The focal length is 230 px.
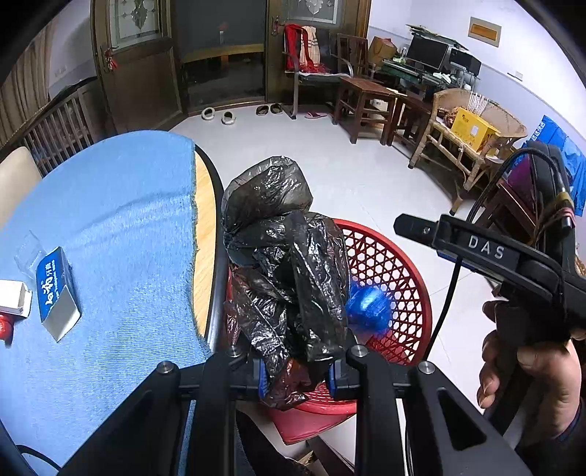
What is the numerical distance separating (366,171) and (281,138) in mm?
704

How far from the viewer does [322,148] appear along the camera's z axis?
1.534 meters

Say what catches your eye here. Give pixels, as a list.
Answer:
- white carton [14,298]
- red basket [396,271]

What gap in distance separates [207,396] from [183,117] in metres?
2.656

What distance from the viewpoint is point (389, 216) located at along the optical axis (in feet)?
3.761

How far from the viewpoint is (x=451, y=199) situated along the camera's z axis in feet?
4.291

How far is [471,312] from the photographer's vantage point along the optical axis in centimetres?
80.3

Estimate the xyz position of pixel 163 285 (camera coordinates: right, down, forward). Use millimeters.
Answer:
(-120, 33, 185)

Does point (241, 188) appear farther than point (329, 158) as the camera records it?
No

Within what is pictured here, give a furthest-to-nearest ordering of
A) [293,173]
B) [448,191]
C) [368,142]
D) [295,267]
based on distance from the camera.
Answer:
[368,142]
[448,191]
[293,173]
[295,267]

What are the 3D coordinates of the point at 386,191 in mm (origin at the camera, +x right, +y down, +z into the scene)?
(583, -361, 1274)

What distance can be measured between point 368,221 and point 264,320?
1.119 m

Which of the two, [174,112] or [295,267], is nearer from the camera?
[295,267]

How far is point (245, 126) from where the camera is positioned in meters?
1.751

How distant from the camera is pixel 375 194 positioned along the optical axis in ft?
4.104

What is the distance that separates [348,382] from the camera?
0.225 feet

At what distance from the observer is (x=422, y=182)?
1377 millimetres

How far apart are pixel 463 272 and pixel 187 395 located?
128.8 centimetres
